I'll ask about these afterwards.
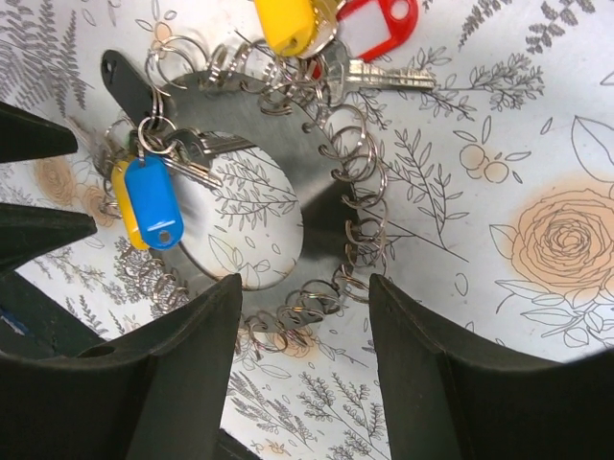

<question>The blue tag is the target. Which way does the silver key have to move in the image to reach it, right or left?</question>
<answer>Left.</answer>
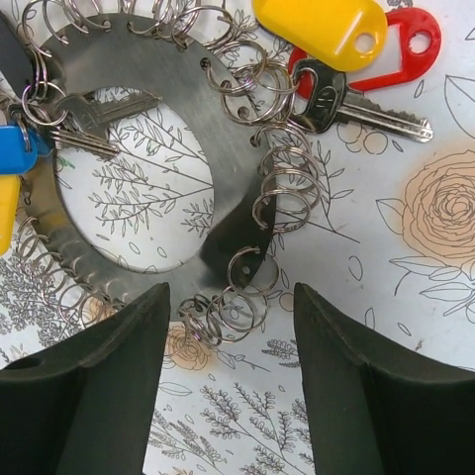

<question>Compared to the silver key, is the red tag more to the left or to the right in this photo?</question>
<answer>Right.</answer>
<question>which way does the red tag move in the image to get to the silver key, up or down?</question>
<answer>Down.</answer>
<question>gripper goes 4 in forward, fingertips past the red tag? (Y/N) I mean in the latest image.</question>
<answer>Y.</answer>
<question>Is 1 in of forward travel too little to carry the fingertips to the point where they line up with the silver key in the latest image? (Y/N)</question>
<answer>Y.</answer>
